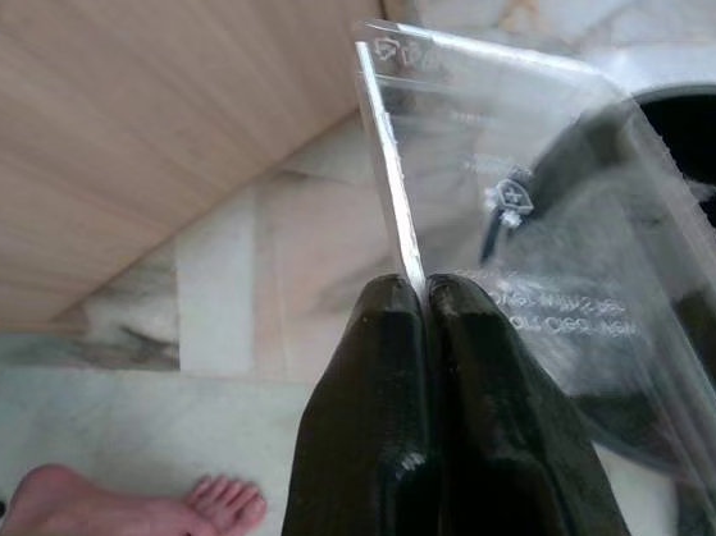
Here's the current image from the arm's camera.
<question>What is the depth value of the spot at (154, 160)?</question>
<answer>49.0 cm</answer>
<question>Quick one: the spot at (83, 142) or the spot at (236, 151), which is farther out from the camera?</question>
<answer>the spot at (236, 151)</answer>
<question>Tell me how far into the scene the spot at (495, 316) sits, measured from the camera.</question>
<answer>7.3 cm</answer>
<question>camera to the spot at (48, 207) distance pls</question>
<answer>46.2 cm</answer>
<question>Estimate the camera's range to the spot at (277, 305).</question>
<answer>68.8 cm</answer>
